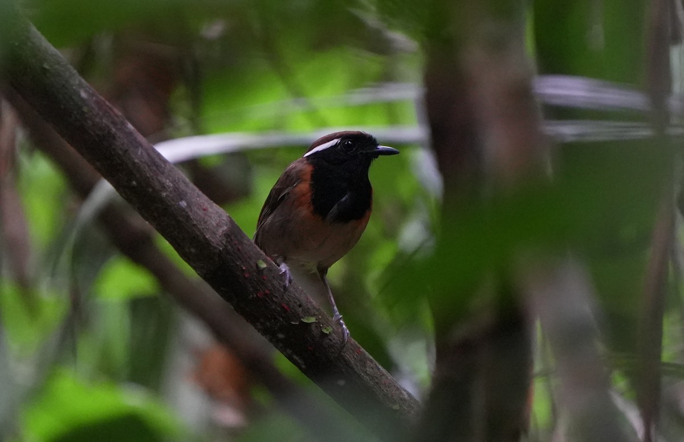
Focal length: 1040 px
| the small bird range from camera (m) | 0.583 |
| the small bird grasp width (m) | 0.057 |
